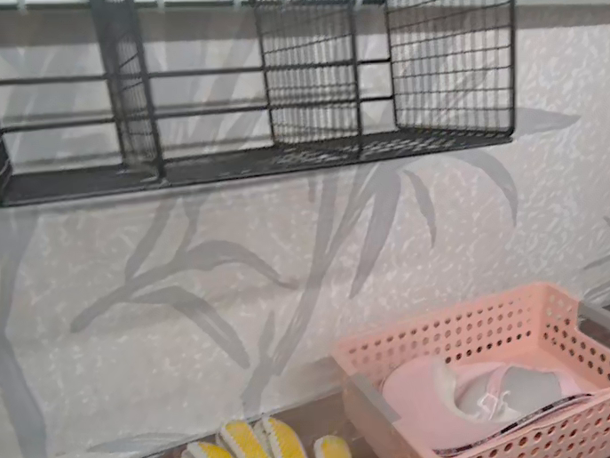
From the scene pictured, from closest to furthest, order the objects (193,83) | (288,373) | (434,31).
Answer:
(193,83), (434,31), (288,373)

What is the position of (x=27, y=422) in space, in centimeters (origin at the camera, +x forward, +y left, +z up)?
(58.8, 24.9, -17.1)

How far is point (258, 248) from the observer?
633 millimetres

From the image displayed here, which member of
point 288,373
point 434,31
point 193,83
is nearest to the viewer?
point 193,83

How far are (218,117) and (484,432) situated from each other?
36.0cm

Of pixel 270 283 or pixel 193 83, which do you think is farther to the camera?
pixel 270 283

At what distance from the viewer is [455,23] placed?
2.099ft

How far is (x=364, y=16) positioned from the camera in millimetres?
604

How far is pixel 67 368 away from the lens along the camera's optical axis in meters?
0.591

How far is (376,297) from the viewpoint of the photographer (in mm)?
696

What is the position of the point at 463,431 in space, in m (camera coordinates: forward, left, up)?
(0.502, -0.142, -0.170)

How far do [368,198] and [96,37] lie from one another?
28.5 centimetres

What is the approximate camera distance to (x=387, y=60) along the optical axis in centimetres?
57.2

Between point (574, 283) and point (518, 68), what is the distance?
0.305 meters

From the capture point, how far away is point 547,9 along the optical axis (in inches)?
27.04

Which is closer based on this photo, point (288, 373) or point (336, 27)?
point (336, 27)

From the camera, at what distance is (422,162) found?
2.228 ft

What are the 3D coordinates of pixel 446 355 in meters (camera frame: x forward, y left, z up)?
(0.650, -0.162, -0.134)

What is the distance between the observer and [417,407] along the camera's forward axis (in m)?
0.520

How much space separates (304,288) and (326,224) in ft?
0.228

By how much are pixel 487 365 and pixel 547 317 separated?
0.097 m

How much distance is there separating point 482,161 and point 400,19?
7.96 inches
